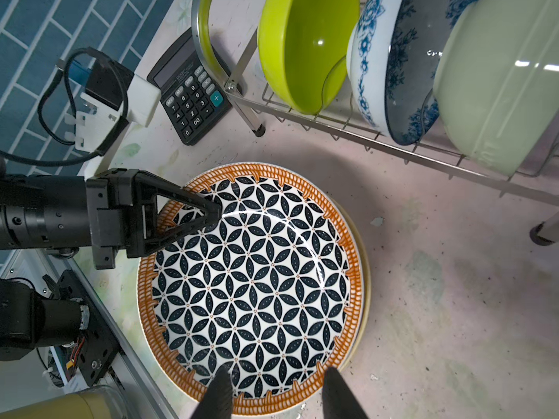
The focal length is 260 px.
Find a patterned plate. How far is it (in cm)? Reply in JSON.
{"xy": [252, 294], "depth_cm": 28.0}
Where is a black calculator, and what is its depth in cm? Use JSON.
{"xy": [195, 102], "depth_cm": 40.2}
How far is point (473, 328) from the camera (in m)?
0.215
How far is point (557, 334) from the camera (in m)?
0.194
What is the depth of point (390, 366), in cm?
23.4
